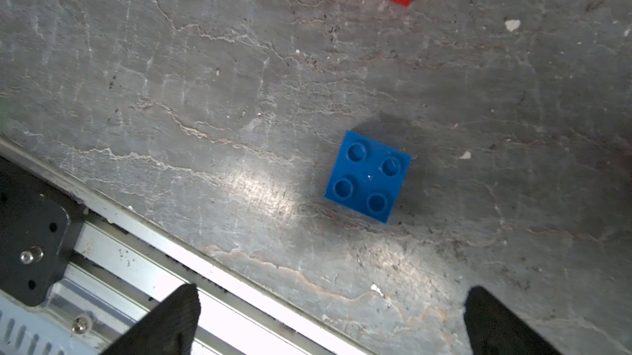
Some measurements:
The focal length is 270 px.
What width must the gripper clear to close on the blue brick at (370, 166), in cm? 3.1 cm
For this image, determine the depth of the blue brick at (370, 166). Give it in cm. 12.3 cm
